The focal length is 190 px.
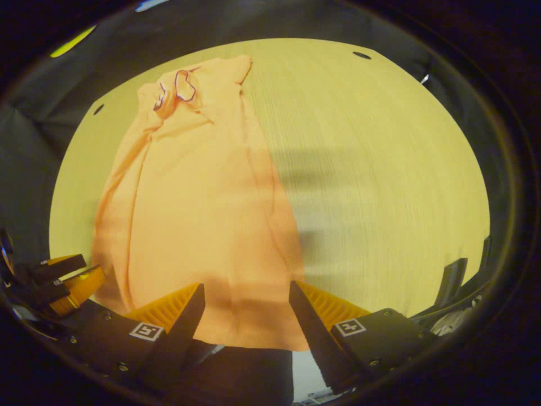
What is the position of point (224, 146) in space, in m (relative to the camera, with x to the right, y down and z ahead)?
(-0.052, -0.075, 0.196)

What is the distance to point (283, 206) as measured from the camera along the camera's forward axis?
0.174 m

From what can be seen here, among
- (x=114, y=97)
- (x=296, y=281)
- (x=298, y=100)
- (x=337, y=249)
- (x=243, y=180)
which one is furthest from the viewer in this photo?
(x=114, y=97)

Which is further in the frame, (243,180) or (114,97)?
(114,97)

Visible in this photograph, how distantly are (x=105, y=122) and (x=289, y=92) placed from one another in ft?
1.461

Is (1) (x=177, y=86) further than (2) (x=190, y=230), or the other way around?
(1) (x=177, y=86)

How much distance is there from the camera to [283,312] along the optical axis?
0.144 m

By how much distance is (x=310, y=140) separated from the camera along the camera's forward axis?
0.191 m

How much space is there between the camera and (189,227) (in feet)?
0.572

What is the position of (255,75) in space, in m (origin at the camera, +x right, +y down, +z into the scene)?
(-0.015, -0.259, 0.246)

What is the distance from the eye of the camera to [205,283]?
0.515 feet

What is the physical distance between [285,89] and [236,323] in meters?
0.351

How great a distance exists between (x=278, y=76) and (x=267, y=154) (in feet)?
0.645

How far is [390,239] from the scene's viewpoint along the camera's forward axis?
0.155m

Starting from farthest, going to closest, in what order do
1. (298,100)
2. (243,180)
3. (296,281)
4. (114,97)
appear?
(114,97)
(298,100)
(243,180)
(296,281)

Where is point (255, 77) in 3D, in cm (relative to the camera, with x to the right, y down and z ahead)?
(-1.6, -24.9, 24.2)

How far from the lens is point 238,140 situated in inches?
7.76

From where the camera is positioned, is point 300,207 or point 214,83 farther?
point 214,83

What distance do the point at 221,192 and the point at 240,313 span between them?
14.4 centimetres

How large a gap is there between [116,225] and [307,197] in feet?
0.788

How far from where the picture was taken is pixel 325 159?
0.184 m

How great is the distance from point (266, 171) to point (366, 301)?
0.189m

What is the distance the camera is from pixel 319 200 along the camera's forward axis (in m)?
0.173
